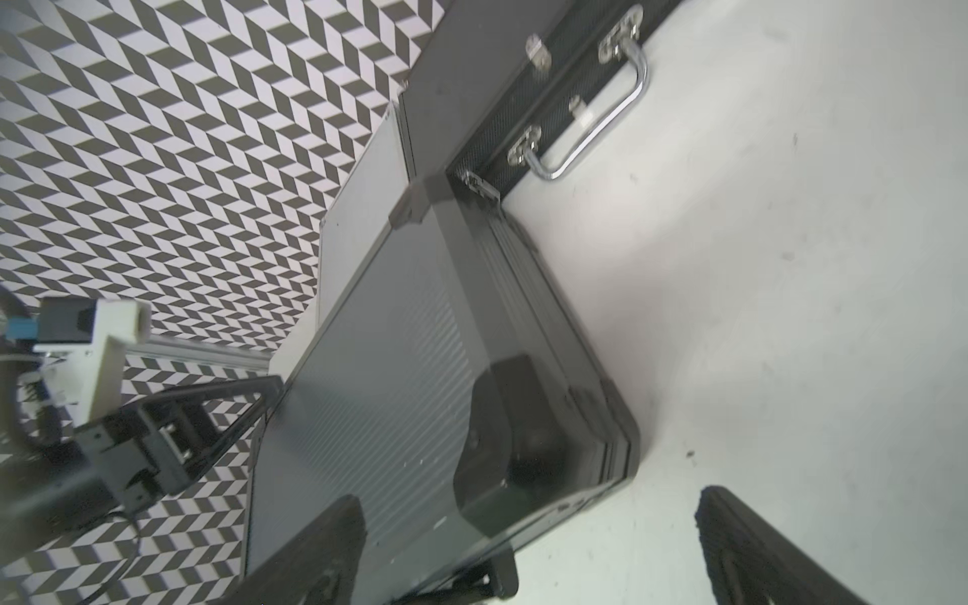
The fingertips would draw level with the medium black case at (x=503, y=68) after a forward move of 25 cm.
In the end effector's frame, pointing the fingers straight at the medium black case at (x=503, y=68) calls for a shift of 1 cm to the right and 13 cm up.
